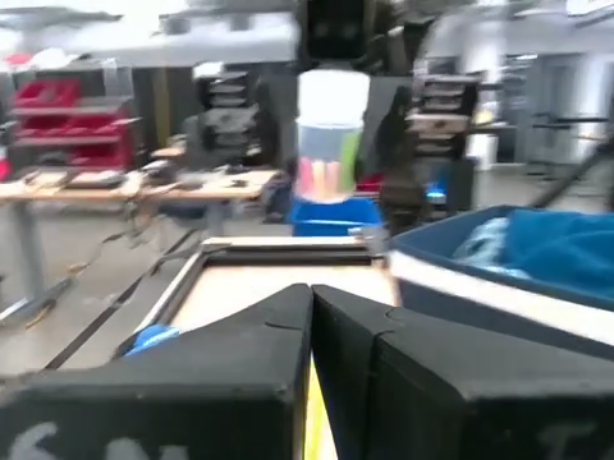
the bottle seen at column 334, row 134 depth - 21 centimeters
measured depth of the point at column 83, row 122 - 427 centimeters
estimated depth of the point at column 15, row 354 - 190 centimeters
